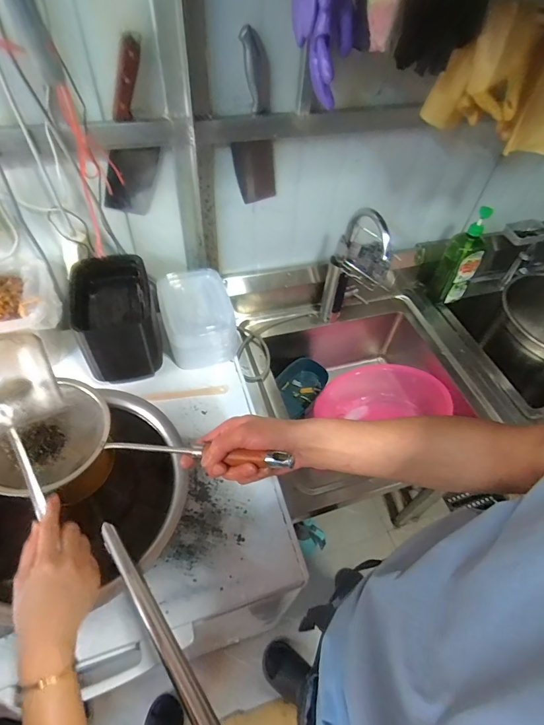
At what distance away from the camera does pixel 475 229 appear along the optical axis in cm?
98.3

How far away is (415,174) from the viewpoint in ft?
2.973

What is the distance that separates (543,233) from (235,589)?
3.615 ft

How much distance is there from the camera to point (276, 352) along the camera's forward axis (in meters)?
1.321

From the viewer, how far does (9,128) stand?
600 millimetres

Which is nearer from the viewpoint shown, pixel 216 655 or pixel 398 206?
pixel 398 206

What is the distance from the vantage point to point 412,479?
1.481ft

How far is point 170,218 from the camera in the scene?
2.712 feet

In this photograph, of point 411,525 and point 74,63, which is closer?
point 74,63

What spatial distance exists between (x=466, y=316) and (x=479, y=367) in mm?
170

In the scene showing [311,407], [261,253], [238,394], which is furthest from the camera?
[311,407]

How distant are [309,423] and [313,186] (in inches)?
24.21

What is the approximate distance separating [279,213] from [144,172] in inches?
11.99

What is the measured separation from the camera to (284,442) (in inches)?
17.49

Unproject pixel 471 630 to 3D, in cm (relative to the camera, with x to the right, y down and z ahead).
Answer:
(14.4, 19.4, 28.2)

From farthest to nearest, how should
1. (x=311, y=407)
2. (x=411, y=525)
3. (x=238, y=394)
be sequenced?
(x=411, y=525), (x=311, y=407), (x=238, y=394)

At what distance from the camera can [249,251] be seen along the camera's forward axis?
3.142 feet

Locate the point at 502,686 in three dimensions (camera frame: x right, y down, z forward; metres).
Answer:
(0.134, 0.188, 0.227)

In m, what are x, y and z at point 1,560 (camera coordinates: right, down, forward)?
(-0.451, 0.331, 0.650)

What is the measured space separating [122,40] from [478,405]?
102.7 centimetres

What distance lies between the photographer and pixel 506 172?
983 mm

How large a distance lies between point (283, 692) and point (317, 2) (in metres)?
1.566

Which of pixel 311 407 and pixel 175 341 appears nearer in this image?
pixel 175 341
